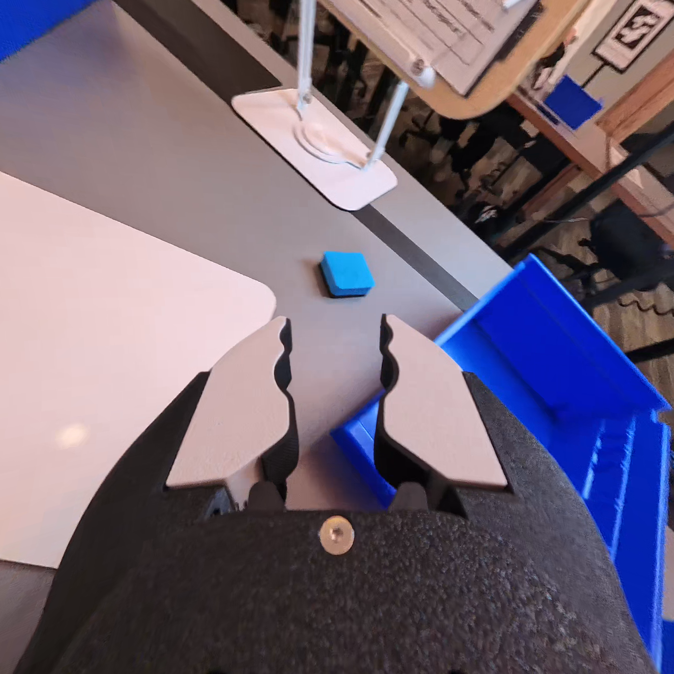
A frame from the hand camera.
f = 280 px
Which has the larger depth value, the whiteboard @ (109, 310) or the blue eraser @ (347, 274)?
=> The blue eraser.
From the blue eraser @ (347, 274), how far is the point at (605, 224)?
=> 2042 mm.
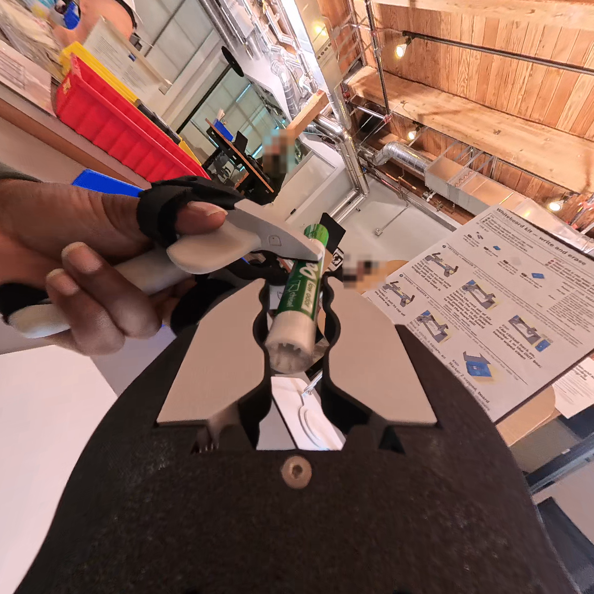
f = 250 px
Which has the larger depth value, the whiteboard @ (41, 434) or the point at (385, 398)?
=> The whiteboard @ (41, 434).
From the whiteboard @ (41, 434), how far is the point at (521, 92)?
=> 3942 mm.
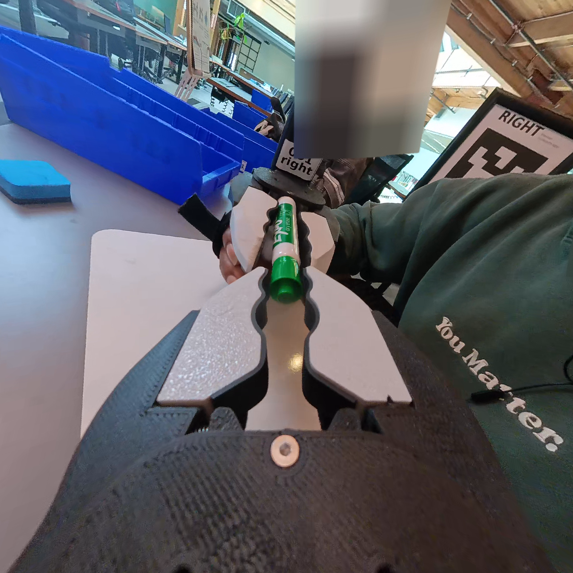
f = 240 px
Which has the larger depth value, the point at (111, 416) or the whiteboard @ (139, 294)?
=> The whiteboard @ (139, 294).
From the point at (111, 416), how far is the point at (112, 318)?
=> 173 mm.
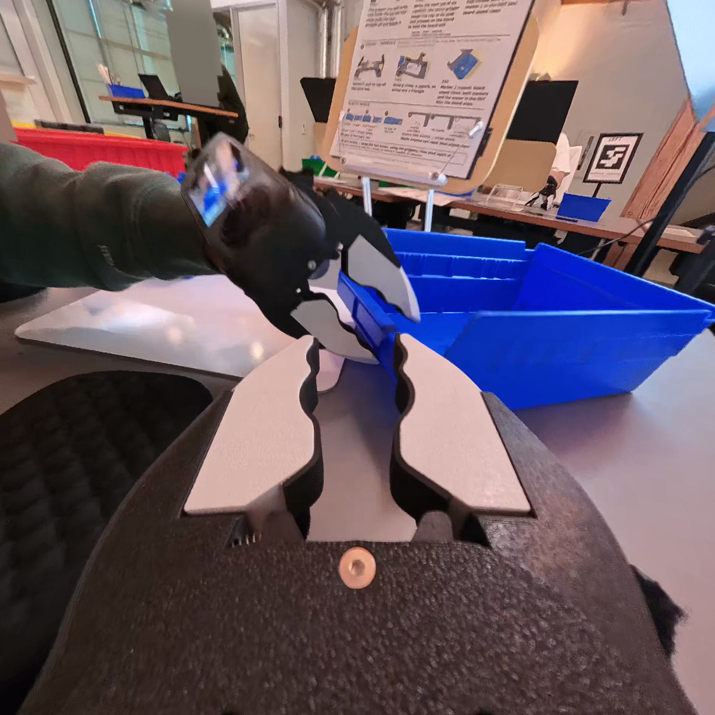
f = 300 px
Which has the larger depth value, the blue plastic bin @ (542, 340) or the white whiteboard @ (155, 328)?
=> The white whiteboard.
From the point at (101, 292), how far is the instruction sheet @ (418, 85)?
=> 571 mm.
